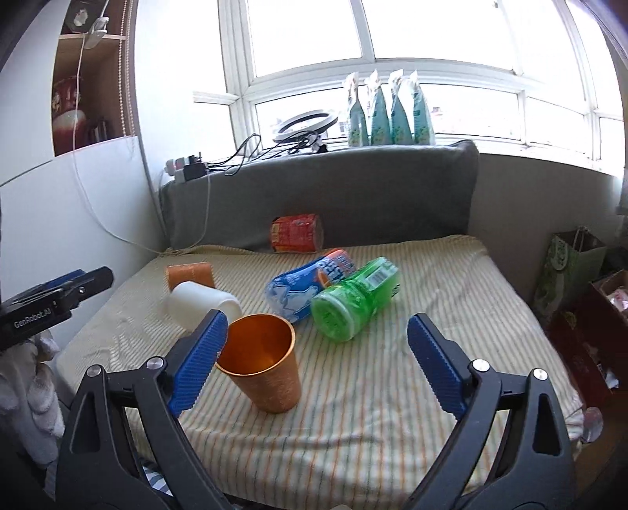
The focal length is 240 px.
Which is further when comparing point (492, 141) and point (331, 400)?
point (492, 141)

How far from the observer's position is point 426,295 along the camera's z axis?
0.317 meters

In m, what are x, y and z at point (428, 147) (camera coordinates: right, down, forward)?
(0.233, -0.208, 0.431)

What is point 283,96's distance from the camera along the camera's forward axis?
1.116m

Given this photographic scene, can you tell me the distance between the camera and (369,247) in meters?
0.471

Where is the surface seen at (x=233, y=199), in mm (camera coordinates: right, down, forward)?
(-195, -116, 547)

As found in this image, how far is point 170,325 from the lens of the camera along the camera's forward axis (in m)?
0.338

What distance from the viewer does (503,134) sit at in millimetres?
941

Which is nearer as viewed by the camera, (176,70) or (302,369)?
(302,369)

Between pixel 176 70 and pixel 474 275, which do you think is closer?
pixel 474 275

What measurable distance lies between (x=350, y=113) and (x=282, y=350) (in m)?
0.605

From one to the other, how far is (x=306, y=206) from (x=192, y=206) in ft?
1.054

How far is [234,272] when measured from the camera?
1.557ft

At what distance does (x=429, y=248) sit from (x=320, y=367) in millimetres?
305

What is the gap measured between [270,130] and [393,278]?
1.234 metres

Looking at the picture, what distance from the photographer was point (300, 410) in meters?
0.195

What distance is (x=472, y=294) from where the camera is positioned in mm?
293
